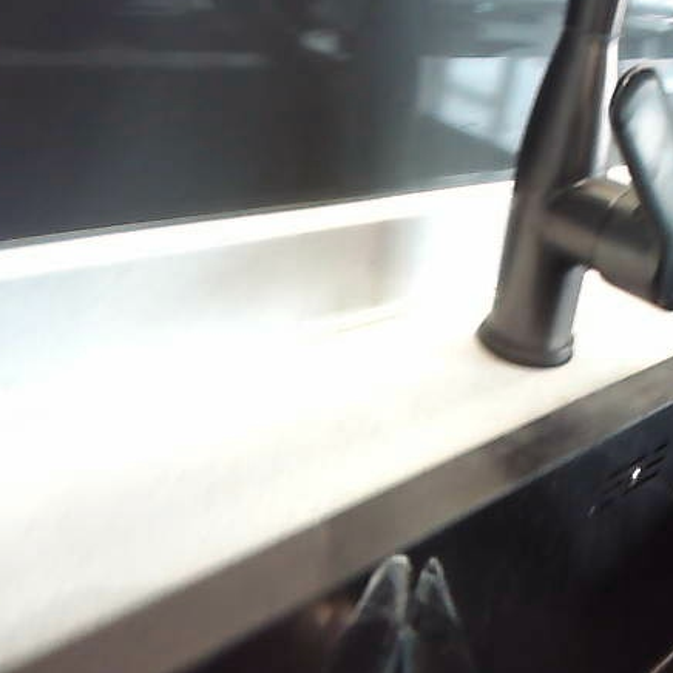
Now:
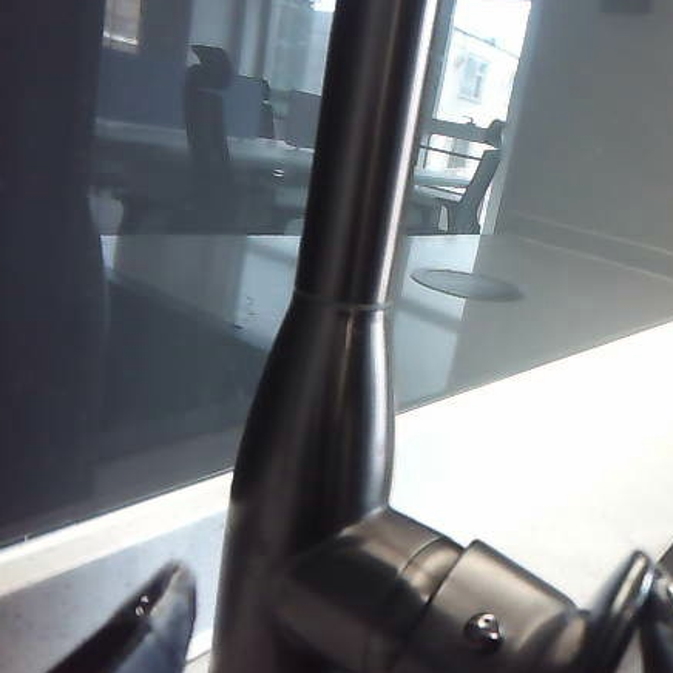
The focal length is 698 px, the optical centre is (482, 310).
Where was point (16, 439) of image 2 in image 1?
[385, 131]
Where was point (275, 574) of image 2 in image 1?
[540, 205]
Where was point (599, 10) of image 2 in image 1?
out of view
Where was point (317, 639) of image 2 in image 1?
[563, 240]
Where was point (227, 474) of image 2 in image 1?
[491, 184]
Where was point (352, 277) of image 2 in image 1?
[599, 15]
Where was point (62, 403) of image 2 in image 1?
[408, 112]
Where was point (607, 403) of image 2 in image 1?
out of view
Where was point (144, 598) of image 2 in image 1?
on the gripper
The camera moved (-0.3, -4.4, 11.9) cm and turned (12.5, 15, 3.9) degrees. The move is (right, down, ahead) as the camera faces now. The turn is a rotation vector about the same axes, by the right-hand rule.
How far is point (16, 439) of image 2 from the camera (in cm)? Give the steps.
Match in image 1: (385, 131)
Lens distortion: small
Corrected for the turn = (385, 131) rotated by (-12.5, -15, -3.9) degrees = (185, 294)
Parallax in x = 185 - 16 = 169 px
Pixels from centre = 185 - 482 = -297 px
Depth = (focal length × move right - pixels from centre × move ahead) / parallax = (698 × (-0.3) - (-297) × 11.9) / 169 = (-209.4 - (-3534.3)) / 169 = 3324.9 / 169 = 19.7 cm
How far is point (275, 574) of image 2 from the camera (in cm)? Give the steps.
Match in image 1: (540, 205)
Lens distortion: small
Corrected for the turn = (540, 205) rotated by (-12.5, -15, -3.9) degrees = (353, 361)
Parallax in y = 361 - 574 = -213 px
Pixels from centre = 361 - 310 = 51 px
Depth = (focal length × move down - pixels from centre × move ahead) / parallax = (698 × (-4.4) - 51 × 11.9) / (-213) = (-3071.2 - 606.9) / (-213) = -3678.1 / (-213) = 17.3 cm
